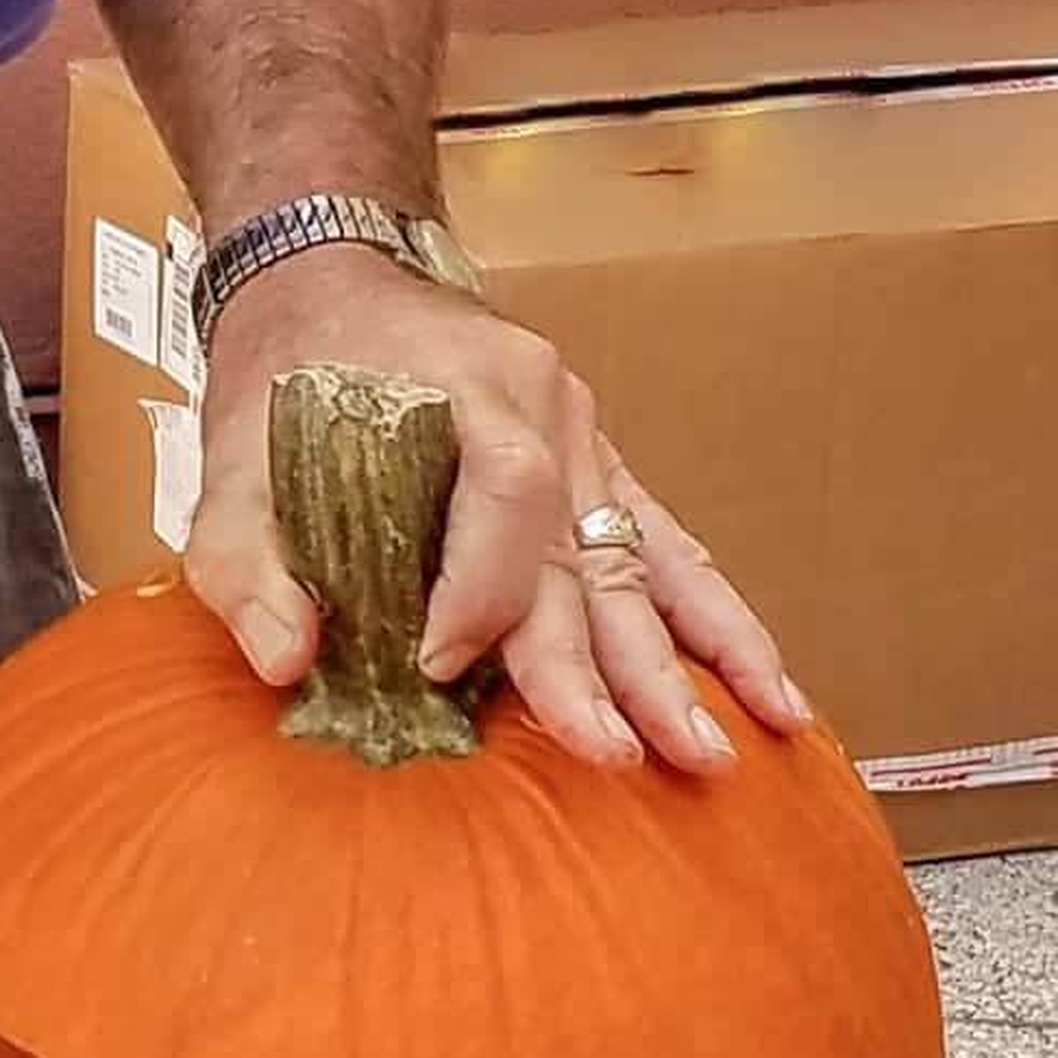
**How far from the camera would you say the wristwatch @ (314, 234) is? Answer in a sentence.**
The camera sees the wristwatch @ (314, 234) at a depth of 1.41 meters.

**Quick one: depth of the pumpkin stem @ (368, 556)? Answer in a sentence.**
In camera coordinates, the pumpkin stem @ (368, 556) has a depth of 1.23 meters.

**what depth is the spot at (414, 950) at
Answer in a sentence.**
The camera sees the spot at (414, 950) at a depth of 1.23 meters.

